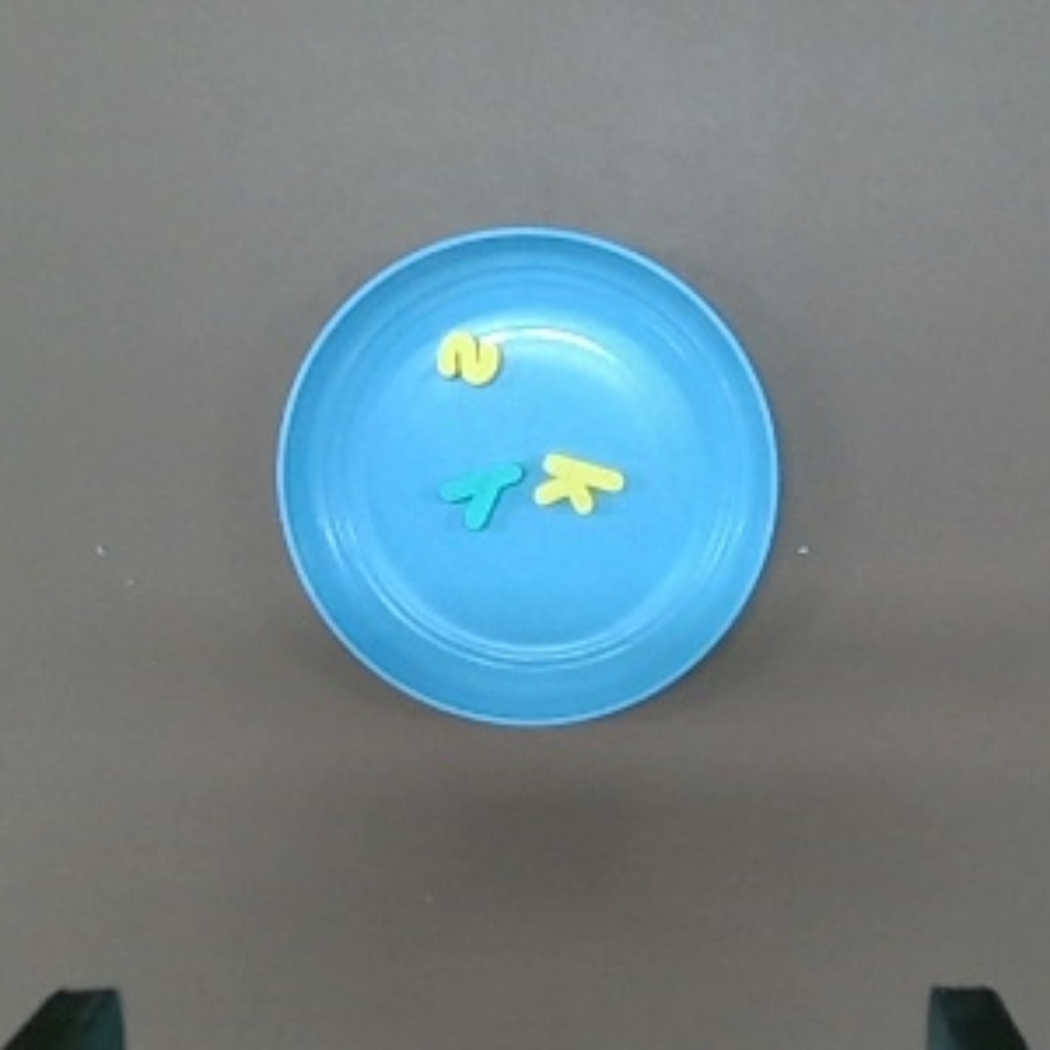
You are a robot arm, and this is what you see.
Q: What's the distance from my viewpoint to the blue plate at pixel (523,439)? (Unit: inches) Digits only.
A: 21.7
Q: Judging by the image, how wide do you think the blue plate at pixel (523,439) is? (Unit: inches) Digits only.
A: 7.7
